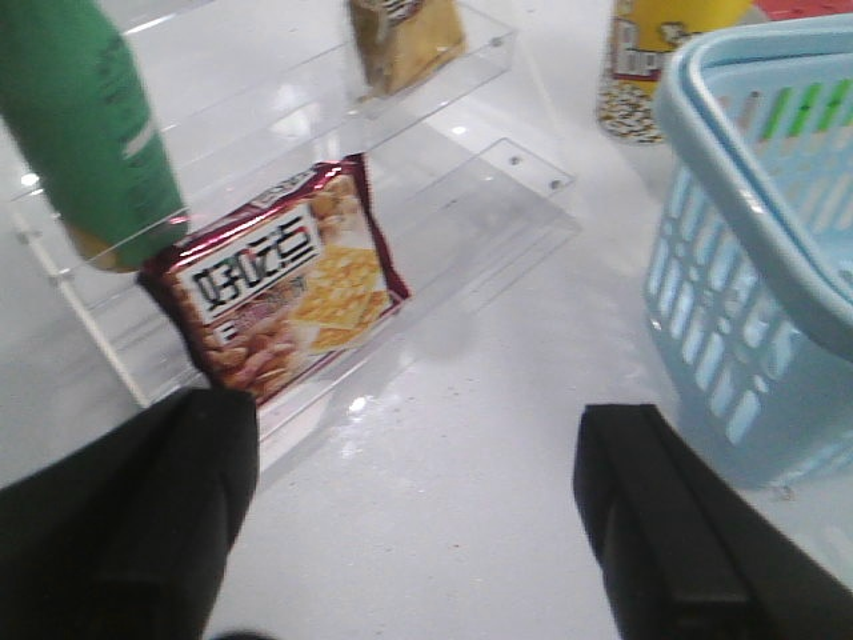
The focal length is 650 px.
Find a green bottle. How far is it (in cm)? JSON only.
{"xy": [87, 127], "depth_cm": 30.6}
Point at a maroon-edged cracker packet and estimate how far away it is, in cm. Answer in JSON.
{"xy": [281, 295], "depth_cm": 38.4}
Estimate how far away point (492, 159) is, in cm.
59.2
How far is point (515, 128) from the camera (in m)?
0.620
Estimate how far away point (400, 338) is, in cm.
46.7
